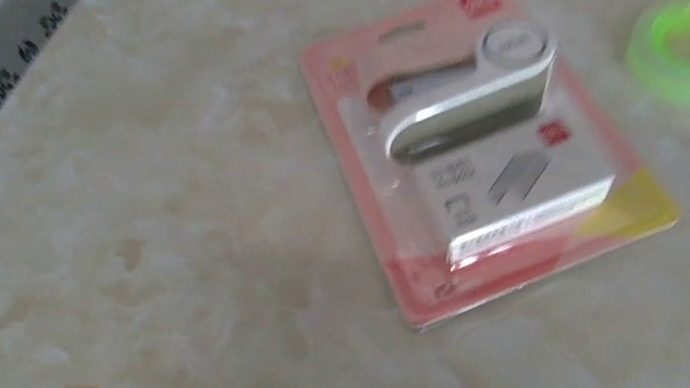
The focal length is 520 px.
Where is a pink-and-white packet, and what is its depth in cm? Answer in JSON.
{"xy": [477, 158], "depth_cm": 17.2}
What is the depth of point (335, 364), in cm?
16.5
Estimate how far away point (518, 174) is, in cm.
16.5
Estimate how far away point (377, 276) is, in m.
0.18
